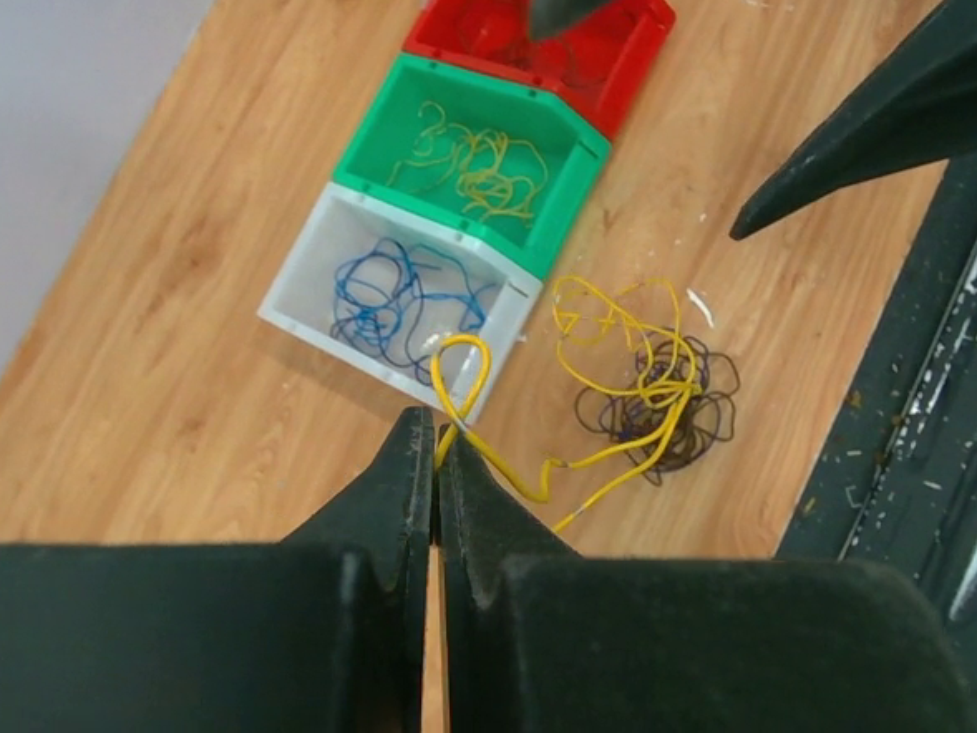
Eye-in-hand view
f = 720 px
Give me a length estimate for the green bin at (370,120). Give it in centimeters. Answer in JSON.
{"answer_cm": 18}
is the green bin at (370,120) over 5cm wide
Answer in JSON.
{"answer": true}
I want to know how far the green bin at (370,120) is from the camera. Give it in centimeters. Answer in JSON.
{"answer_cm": 57}
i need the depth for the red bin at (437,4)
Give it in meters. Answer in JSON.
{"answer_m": 0.58}
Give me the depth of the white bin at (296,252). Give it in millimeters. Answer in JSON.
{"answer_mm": 559}
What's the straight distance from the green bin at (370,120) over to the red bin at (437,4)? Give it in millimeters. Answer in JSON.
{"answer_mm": 112}
